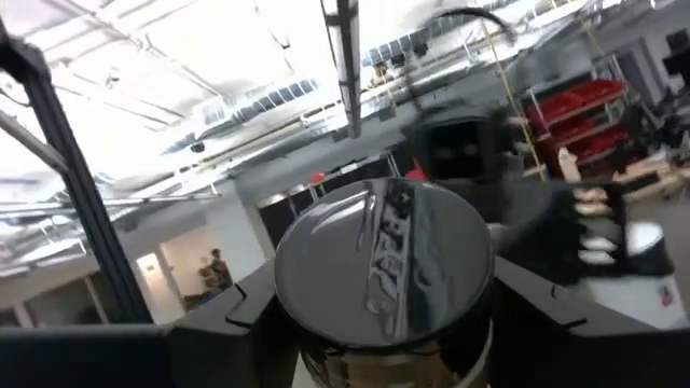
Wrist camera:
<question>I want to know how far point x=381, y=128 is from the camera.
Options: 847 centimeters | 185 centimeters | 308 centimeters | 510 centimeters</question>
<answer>510 centimeters</answer>
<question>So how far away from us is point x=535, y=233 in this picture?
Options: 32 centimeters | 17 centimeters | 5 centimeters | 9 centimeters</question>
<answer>17 centimeters</answer>
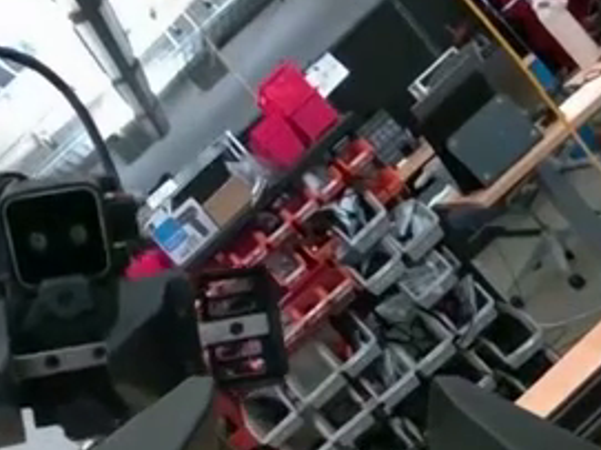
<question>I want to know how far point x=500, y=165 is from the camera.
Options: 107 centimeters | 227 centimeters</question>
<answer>227 centimeters</answer>
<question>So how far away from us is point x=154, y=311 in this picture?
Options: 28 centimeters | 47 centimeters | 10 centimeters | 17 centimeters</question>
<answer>28 centimeters</answer>
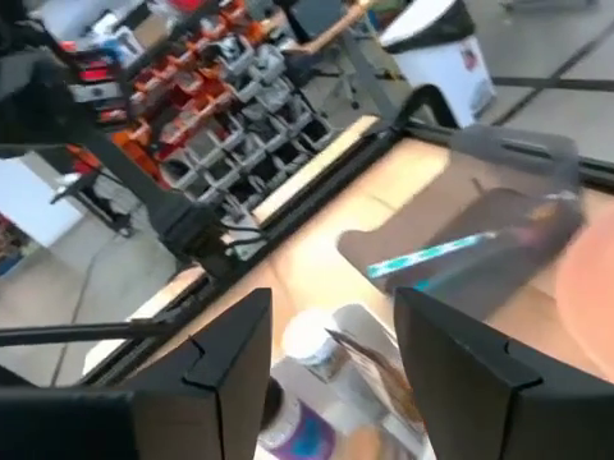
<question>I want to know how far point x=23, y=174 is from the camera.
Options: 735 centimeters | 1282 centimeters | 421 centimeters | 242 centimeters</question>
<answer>421 centimeters</answer>
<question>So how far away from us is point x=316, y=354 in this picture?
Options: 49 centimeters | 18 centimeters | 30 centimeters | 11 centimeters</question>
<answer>30 centimeters</answer>
